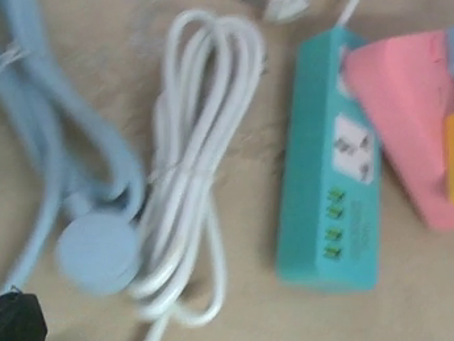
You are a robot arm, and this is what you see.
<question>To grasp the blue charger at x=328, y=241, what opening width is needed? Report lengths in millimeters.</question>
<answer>57 millimeters</answer>
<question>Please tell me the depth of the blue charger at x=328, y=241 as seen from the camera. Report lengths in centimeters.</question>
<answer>26.7 centimeters</answer>
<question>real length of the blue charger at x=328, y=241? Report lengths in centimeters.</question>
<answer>15.6 centimeters</answer>
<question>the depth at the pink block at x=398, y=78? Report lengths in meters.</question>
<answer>0.296 meters</answer>
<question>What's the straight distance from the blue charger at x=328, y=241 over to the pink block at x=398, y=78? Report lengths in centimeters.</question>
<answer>10.3 centimeters</answer>
